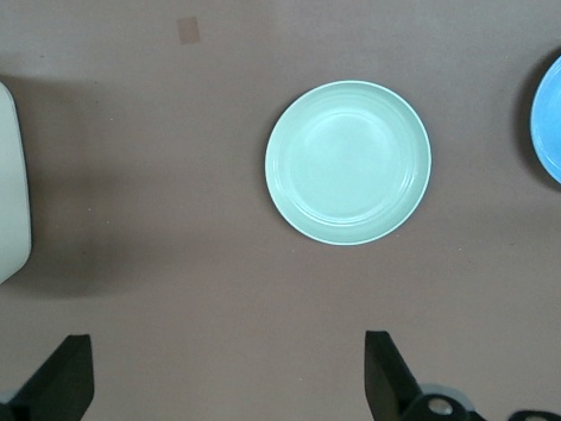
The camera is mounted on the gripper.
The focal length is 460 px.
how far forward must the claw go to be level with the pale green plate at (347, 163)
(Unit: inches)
approximately 15.9 in
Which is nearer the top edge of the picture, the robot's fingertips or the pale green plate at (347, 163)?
the pale green plate at (347, 163)
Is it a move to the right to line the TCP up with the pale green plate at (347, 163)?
yes
